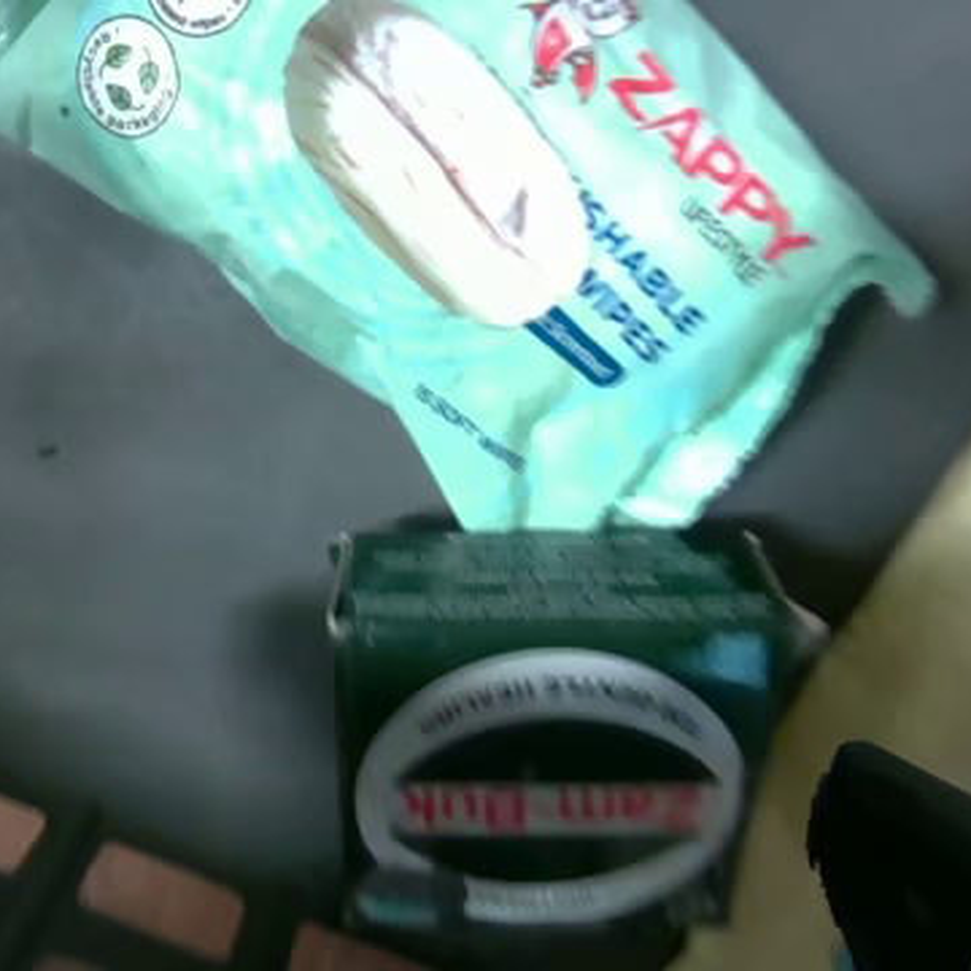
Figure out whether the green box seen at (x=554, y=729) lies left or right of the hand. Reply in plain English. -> With the gripper as reference, the green box seen at (x=554, y=729) sits to the right.
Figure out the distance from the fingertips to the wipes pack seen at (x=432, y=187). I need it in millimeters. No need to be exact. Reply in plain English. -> The gap from the gripper tips to the wipes pack seen at (x=432, y=187) is around 74 millimetres.
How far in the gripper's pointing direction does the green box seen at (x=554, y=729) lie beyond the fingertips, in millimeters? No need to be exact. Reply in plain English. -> The approach depth from the fingertips to the green box seen at (x=554, y=729) is about 21 millimetres.
